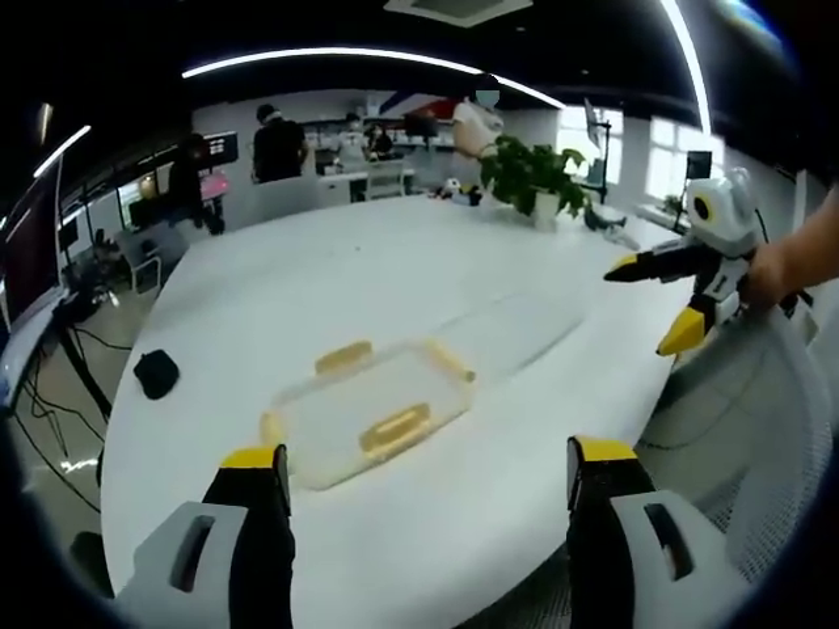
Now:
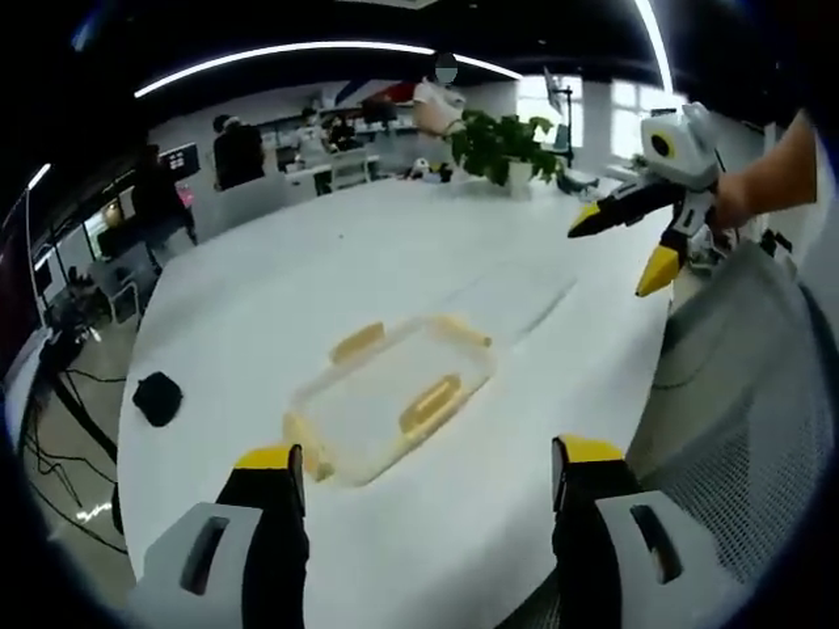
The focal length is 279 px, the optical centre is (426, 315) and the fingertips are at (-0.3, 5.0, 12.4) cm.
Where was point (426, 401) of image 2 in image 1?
[388, 426]
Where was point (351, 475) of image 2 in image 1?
[309, 479]
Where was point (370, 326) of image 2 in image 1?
[357, 343]
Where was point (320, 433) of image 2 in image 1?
[289, 437]
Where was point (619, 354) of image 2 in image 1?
[614, 404]
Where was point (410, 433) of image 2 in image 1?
[371, 452]
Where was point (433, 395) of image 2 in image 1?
[396, 421]
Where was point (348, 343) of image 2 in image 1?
[334, 356]
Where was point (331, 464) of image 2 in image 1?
[293, 466]
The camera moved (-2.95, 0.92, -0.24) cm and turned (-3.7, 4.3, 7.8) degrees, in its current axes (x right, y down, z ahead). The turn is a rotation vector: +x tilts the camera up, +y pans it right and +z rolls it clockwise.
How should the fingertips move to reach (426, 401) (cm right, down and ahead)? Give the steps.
Match in image 1: (388, 426)
Lens distortion: small
Corrected for the turn = (388, 426) rotated by (3.7, -4.3, -7.8) degrees = (382, 412)
Disparity in x = 382 - 426 = -44 px
Pixels from centre = 382 - 426 = -44 px
Depth = (focal length * move right - pixels from centre * move ahead) / disparity = (279 * (-2.95) - (-44) * (-0.24)) / (-44) = (-823.05 - 10.56) / (-44) = -833.61 / (-44) = 18.9 cm
Right of the camera = (x - centre x) * depth / focal length = (426 - 426) * 18.9 / 279 = 0.0 cm
Down from the camera = (y - centre y) * depth / focal length = (401 - 315) * 18.9 / 279 = 5.8 cm
From the fingertips = (right, down, depth) - fingertips = (0.0, 5.8, 18.9) - (-0.3, 5.0, 12.4) = (0.3, 0.8, 6.5) cm
Would closing now pinch that exact spot? no
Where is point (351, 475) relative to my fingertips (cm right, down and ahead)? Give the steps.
Match in image 1: (309, 479)
Lens distortion: too large to triangulate
Depth: about 17.5 cm
Right of the camera: about -5.5 cm
Down from the camera: about 11.7 cm
From the fingertips = (right, down, depth) - fingertips = (-5.5, 11.7, 17.5) - (-0.3, 5.0, 12.4) = (-5.2, 6.7, 5.1) cm
Would closing now pinch that exact spot? no
